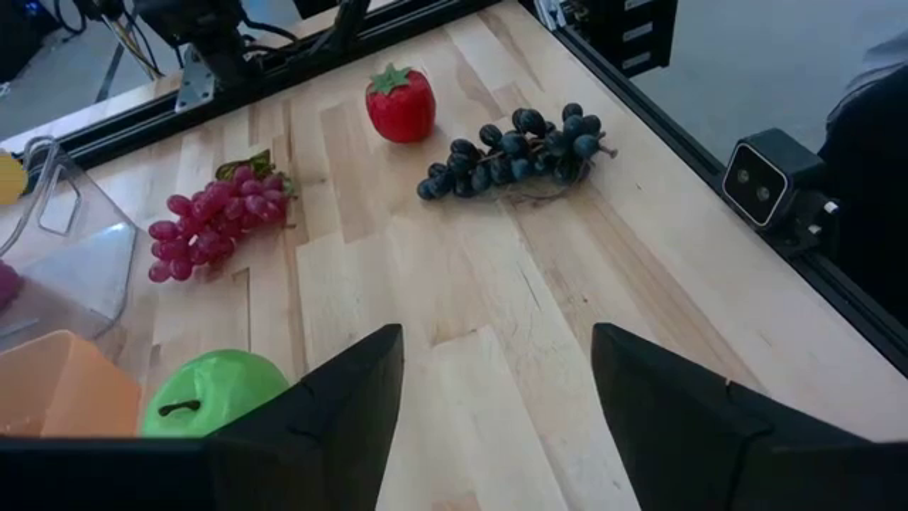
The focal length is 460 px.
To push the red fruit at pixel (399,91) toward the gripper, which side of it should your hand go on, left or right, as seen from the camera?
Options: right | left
left
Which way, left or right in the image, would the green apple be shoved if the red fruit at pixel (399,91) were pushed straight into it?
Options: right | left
left
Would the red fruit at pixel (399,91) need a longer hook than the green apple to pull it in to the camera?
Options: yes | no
yes
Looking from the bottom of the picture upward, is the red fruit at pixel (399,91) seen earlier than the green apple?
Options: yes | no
no
